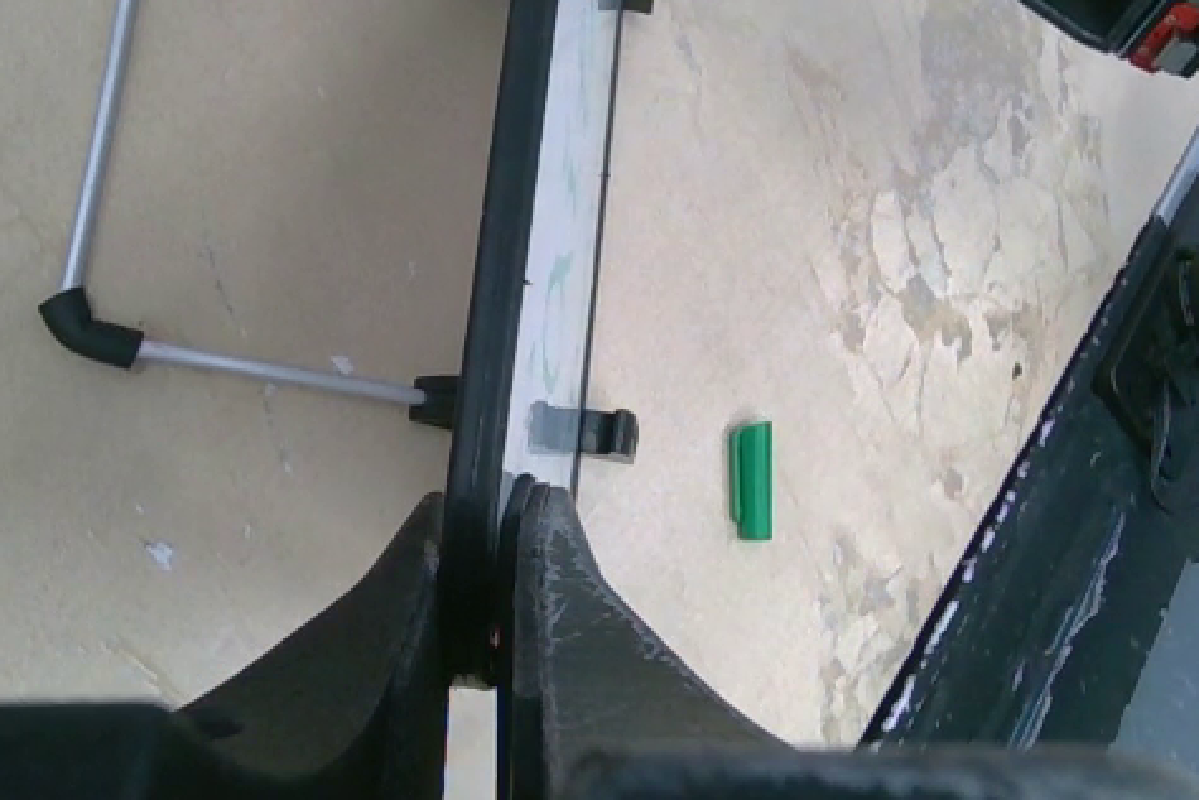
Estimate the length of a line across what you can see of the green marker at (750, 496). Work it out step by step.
Real size ≈ 4.0 cm
Endpoints: (750, 425), (750, 538)
Apparent size = 538 − 425 = 113 px
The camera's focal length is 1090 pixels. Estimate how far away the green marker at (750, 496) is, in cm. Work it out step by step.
Distance = focal length × real size / apparent size = 1090 × 4.0 / 113 = 38.6 cm
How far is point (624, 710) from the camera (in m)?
0.080
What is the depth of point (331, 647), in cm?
9.3
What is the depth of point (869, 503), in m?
0.421
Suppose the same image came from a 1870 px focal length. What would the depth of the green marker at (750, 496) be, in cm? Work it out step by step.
Distance = focal length × real size / apparent size = 1870 × 4.0 / 113 = 66.2 cm
